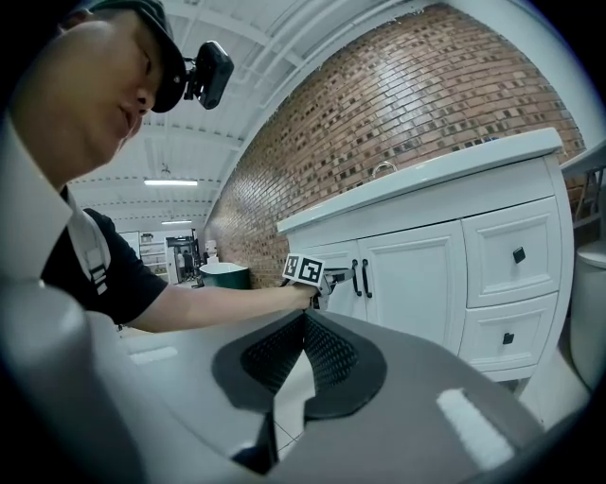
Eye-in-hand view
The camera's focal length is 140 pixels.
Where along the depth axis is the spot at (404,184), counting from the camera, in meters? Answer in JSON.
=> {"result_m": 0.295}
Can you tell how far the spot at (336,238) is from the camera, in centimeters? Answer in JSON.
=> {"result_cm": 50.1}
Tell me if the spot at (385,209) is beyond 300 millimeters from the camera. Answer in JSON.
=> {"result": true}
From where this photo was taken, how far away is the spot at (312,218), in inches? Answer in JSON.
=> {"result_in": 20.3}
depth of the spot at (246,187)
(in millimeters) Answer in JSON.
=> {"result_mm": 2122}
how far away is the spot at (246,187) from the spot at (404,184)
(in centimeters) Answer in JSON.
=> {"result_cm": 228.0}
